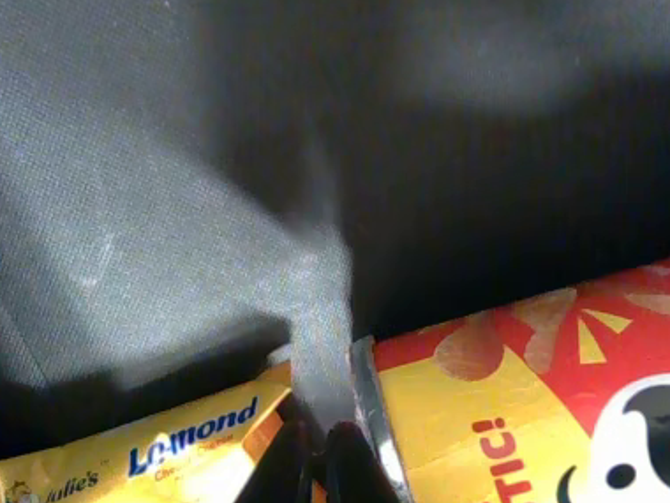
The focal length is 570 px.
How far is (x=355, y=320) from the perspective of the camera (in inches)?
5.67

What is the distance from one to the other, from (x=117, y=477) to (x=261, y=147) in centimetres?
8.8

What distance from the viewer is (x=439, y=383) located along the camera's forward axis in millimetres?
120

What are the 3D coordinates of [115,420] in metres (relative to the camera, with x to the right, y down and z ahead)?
(-0.058, 0.045, 0.148)

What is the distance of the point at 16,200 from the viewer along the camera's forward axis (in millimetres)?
125

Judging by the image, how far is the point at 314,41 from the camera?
0.12 m

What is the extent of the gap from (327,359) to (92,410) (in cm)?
6.3

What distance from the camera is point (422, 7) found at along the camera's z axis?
0.12m

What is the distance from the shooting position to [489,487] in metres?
0.10

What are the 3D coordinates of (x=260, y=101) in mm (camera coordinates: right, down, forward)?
(-16, -32, 123)

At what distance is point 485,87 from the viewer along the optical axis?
12.7 centimetres

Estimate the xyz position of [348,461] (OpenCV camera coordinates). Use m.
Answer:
(0.002, 0.028, 0.077)

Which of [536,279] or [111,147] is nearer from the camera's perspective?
[111,147]

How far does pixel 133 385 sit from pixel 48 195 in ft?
0.17

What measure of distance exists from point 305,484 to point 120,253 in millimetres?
80

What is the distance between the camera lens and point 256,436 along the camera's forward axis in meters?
0.14

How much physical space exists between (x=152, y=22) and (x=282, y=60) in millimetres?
28

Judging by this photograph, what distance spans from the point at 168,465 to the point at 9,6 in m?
0.11

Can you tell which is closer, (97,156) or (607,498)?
(607,498)

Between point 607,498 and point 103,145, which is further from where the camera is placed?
point 103,145

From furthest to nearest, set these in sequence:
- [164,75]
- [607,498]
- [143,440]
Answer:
[143,440] → [164,75] → [607,498]

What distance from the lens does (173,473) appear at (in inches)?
5.48

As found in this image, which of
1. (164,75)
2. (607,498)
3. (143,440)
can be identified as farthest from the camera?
(143,440)
